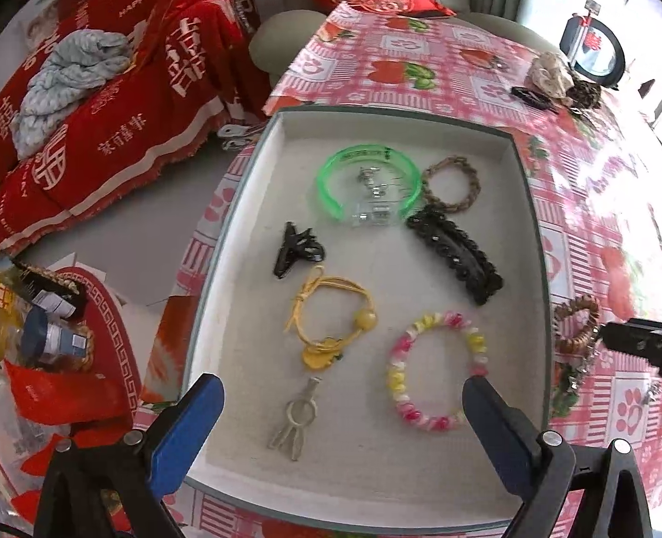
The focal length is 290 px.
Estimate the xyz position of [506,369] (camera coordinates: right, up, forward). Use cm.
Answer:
(11.4, -6.3, 15.3)

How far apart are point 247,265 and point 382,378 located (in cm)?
12.0

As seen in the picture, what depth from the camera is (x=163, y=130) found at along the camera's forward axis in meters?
0.77

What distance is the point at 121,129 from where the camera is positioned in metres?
0.70

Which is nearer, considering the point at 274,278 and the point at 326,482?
the point at 326,482

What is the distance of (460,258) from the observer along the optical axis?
178 mm

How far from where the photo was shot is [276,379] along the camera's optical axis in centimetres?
16.6

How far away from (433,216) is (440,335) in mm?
85

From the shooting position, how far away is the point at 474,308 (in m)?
0.17

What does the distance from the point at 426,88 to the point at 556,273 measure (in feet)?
0.81

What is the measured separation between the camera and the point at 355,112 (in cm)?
22.0

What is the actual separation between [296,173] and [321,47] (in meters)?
0.27

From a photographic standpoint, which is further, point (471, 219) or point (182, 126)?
point (182, 126)

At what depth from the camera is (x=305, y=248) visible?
0.612 ft

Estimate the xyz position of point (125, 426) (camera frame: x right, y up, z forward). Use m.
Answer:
(-0.338, -0.243, 0.323)

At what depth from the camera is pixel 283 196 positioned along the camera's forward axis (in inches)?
8.76

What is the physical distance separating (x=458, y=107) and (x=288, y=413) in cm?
33.5

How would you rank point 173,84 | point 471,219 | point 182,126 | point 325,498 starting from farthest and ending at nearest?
point 182,126
point 173,84
point 471,219
point 325,498

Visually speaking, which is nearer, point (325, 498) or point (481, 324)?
point (325, 498)

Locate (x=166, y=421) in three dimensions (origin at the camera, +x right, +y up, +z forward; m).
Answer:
(-0.051, -0.045, 0.068)

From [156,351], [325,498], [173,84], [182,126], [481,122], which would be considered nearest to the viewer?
[325,498]

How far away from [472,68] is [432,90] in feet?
0.41

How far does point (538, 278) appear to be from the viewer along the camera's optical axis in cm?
15.1
